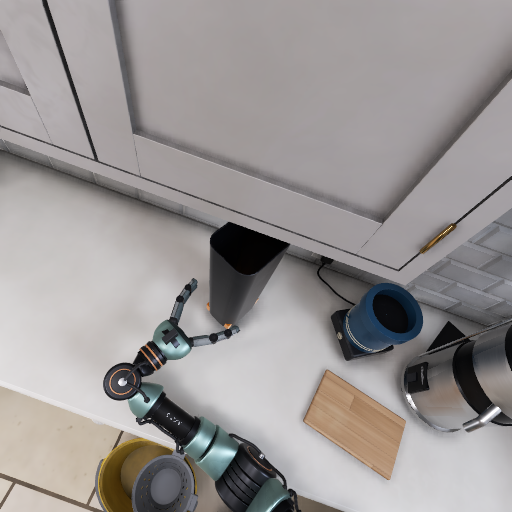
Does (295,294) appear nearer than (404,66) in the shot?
No

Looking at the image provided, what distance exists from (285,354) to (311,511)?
1.083m

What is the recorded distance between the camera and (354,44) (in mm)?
242

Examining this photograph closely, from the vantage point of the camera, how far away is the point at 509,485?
79.9 centimetres

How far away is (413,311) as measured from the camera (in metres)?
0.775

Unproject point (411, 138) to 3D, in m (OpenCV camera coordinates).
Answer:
(0.142, -0.108, 0.288)

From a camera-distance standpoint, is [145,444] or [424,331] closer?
[424,331]

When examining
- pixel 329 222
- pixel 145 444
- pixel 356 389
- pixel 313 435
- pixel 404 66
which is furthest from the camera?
pixel 145 444

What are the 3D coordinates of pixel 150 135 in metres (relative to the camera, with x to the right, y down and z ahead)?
(-0.126, -0.144, 0.377)

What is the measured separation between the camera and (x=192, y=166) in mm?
388

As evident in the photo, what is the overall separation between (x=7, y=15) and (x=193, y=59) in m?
0.185

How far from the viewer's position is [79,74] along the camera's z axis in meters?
0.328

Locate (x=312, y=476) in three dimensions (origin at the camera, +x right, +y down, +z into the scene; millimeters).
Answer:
(132, 513, 732)

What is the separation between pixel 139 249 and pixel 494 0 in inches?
35.83

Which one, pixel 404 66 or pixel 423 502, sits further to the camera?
pixel 423 502

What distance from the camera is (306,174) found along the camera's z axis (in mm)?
357

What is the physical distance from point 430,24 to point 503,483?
1.067 metres

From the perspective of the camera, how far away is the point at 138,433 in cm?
71.5

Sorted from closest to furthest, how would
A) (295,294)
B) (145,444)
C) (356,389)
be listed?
(356,389), (295,294), (145,444)

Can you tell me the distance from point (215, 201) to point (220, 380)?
541mm

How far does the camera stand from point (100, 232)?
3.121 feet

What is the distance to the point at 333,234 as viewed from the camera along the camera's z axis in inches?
16.24

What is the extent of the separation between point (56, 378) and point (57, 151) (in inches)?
22.01
